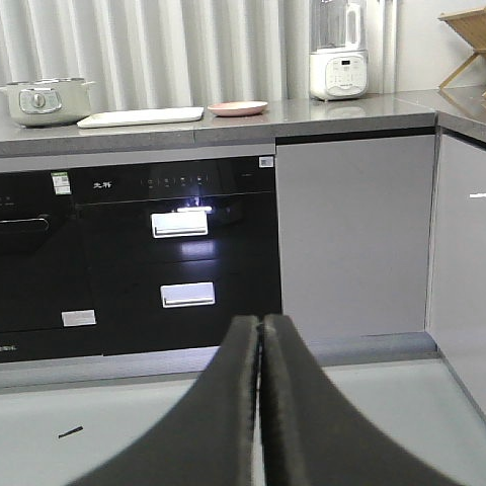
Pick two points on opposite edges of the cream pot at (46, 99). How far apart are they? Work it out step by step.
Actual size ≈ 14.0 cm
Opposite edges: (45, 79), (49, 124)
Size in pixels = √((49 - 45)² + (124 - 79)²) = 45 px
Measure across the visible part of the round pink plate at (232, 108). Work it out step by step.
Actual size ≈ 18.0 cm
Opposite edges: (208, 108), (264, 108)
Size in pixels = 264 - 208 = 56 px
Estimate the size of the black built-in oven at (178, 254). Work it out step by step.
Actual size ≈ 57.1 cm
Opposite edges: (88, 262), (278, 247)
Size in pixels = √((278 - 88)² + (262 - 247)²) = 191 px
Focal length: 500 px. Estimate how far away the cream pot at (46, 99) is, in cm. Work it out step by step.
Distance from the camera = focal length · actual size / size in pixels = 500 · 14.0 / 45 = 155.6 cm
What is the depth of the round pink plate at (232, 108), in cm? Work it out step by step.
Distance from the camera = focal length · actual size / size in pixels = 500 · 18.0 / 56 = 160.7 cm
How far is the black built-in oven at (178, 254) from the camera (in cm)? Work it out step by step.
Distance from the camera = focal length · actual size / size in pixels = 500 · 57.1 / 191 = 149.5 cm
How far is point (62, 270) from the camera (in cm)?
152.0
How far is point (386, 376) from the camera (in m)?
1.603
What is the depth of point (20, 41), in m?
1.915
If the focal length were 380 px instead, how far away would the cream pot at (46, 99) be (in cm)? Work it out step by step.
Distance from the camera = focal length · actual size / size in pixels = 380 · 14.0 / 45 = 118.2 cm
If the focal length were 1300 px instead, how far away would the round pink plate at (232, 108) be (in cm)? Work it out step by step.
Distance from the camera = focal length · actual size / size in pixels = 1300 · 18.0 / 56 = 417.9 cm
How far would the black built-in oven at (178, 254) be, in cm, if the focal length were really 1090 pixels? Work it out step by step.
Distance from the camera = focal length · actual size / size in pixels = 1090 · 57.1 / 191 = 325.9 cm
